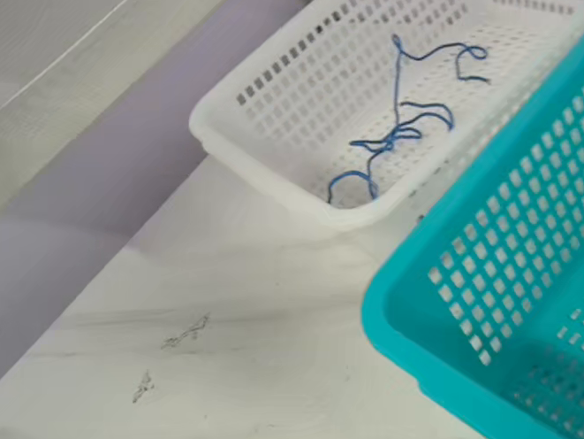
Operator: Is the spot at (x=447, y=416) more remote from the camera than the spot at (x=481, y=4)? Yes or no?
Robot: no
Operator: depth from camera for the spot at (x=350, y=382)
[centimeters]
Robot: 40 cm
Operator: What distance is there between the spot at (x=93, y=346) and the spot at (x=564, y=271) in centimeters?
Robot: 42 cm
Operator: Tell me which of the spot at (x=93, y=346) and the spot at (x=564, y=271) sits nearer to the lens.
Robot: the spot at (x=564, y=271)
